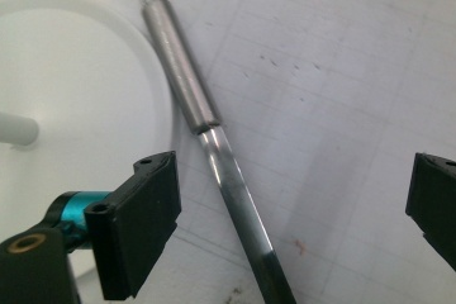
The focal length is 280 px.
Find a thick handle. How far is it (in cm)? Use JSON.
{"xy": [198, 105], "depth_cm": 18.6}
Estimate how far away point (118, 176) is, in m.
0.180
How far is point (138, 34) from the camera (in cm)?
19.3
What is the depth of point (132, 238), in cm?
6.8
